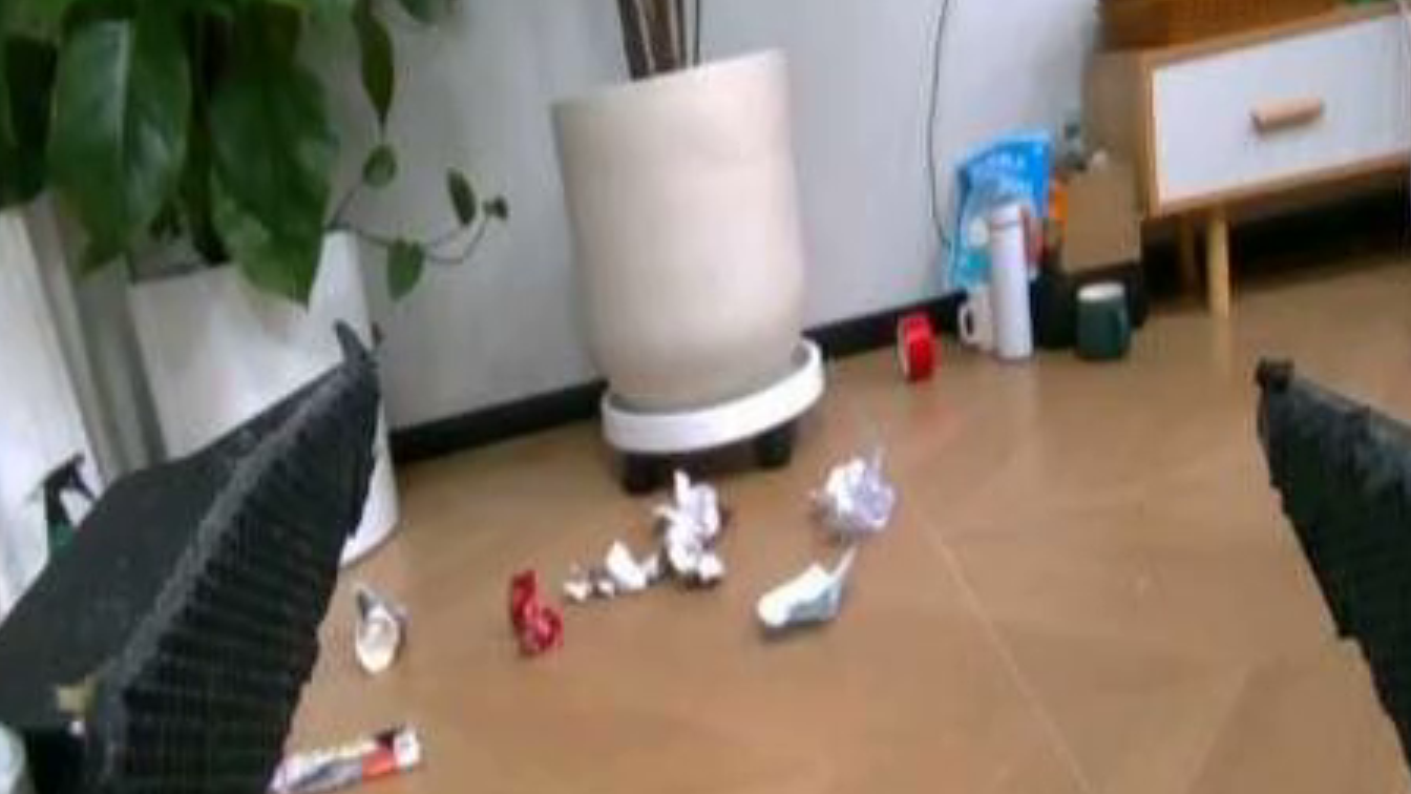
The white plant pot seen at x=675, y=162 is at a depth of 153.9 cm.
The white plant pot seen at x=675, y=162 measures 35.8 cm across.
